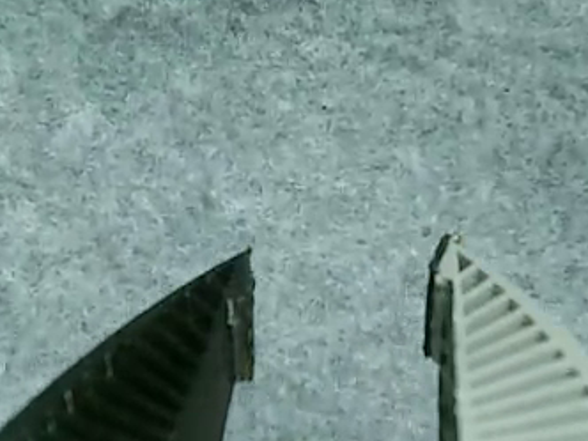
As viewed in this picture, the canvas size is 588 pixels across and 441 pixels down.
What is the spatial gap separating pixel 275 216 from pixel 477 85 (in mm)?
52

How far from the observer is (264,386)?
18.8 cm

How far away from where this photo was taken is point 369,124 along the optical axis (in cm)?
17.3

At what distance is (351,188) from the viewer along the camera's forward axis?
0.579 ft

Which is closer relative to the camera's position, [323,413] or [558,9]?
[558,9]

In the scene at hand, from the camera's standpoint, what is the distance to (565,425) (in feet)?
0.298

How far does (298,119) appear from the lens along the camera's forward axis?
173 millimetres

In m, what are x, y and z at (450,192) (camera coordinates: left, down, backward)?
(-0.035, -0.006, -0.176)

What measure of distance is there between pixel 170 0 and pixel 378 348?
9.0 centimetres

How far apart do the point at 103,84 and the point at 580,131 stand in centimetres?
10.4

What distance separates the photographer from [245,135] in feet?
0.570

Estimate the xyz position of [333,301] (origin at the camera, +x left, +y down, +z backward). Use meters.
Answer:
(-0.009, 0.018, -0.183)

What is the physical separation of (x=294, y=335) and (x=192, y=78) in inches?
2.46

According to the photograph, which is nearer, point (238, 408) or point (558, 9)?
point (558, 9)

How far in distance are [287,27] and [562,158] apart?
6.6 centimetres

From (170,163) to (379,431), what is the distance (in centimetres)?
7.8

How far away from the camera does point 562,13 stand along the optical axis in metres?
0.167

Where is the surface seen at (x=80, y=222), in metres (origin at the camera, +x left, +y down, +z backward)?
(0.048, 0.000, -0.179)

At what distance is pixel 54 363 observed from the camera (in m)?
0.188

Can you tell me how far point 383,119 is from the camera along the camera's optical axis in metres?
0.173
